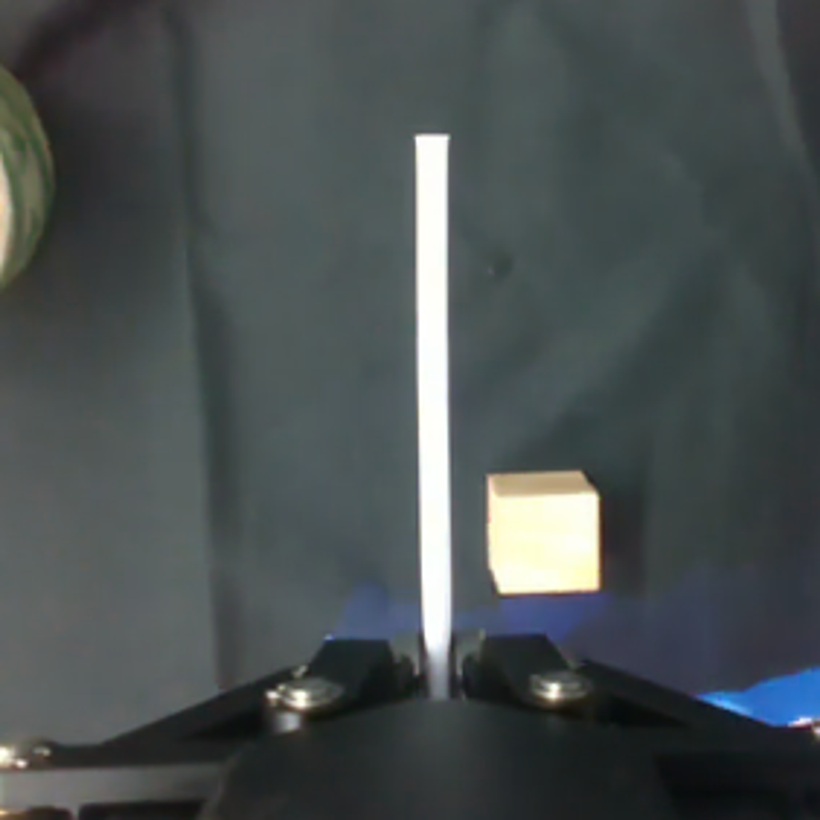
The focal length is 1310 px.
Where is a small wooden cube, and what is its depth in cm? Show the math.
Position in the image: (545, 504)
Edges: (541, 475), (546, 591)
Size in the image = √((546 - 541)² + (591 - 475)²) = 116 px
Physical size ≈ 3.5 cm
Distance from the camera = focal length · physical size / size in the image = 1310 · 3.5 / 116 = 39.5 cm
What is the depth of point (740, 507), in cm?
42.1
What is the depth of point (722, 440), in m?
0.42
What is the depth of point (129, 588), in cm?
40.6
